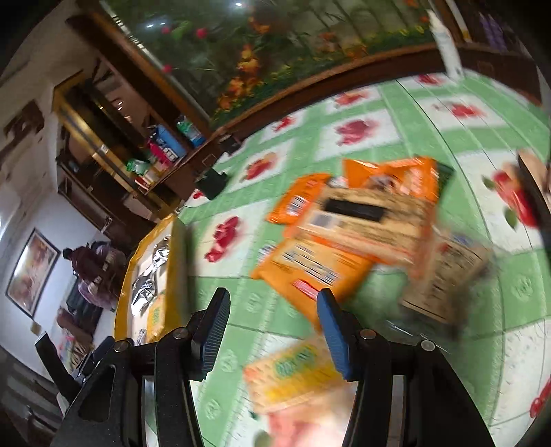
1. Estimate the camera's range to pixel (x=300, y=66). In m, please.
The camera is 0.918 m from pixel (x=300, y=66).
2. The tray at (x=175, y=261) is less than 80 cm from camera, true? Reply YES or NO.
YES.
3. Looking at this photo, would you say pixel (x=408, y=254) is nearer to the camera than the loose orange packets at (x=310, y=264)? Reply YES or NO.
YES.
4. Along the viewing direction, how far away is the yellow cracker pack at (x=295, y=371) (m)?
The yellow cracker pack at (x=295, y=371) sits about 0.126 m away.
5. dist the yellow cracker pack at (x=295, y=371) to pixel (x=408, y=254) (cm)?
My estimate is 10.8 cm.
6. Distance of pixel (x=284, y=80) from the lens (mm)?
Maybe 1001 mm.
